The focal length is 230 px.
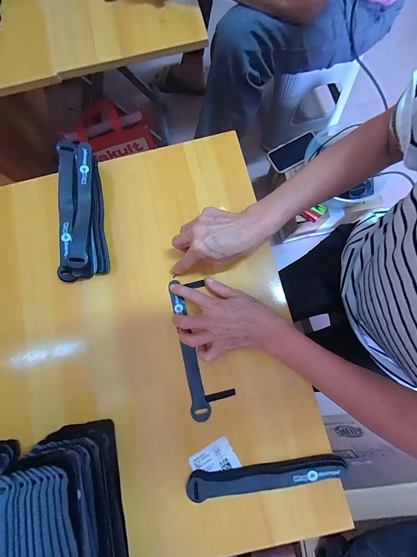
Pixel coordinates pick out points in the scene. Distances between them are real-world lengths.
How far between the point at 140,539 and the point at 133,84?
1.233 metres

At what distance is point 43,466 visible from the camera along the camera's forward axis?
0.240 meters

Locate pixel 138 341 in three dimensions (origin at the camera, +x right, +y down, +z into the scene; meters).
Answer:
(-0.108, 0.097, 0.364)

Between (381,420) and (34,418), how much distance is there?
455mm

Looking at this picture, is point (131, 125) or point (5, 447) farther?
point (131, 125)

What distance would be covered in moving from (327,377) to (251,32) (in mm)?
602

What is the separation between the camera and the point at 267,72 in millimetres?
513

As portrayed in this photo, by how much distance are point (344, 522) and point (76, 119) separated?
1504 millimetres

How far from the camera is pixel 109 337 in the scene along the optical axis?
369 millimetres

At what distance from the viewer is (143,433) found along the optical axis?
1.057ft

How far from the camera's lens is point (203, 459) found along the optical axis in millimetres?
316

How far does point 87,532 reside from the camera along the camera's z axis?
240 mm

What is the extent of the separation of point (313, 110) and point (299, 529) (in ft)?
4.180

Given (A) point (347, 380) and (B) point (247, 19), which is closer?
(A) point (347, 380)

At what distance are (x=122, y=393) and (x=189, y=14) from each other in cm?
70.4

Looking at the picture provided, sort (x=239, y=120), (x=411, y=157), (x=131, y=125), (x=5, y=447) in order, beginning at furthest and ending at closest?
(x=131, y=125), (x=239, y=120), (x=5, y=447), (x=411, y=157)

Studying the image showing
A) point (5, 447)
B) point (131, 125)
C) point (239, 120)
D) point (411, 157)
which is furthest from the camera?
point (131, 125)

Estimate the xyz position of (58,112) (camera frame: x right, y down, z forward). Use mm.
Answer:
(-654, -723, 1025)

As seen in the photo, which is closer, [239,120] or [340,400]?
[340,400]

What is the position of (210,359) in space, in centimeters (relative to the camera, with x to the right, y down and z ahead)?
(0.3, 11.0, 31.8)

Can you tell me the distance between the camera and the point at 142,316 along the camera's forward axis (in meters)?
0.368

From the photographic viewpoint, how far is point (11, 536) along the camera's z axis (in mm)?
225

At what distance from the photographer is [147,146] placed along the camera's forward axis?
729 mm
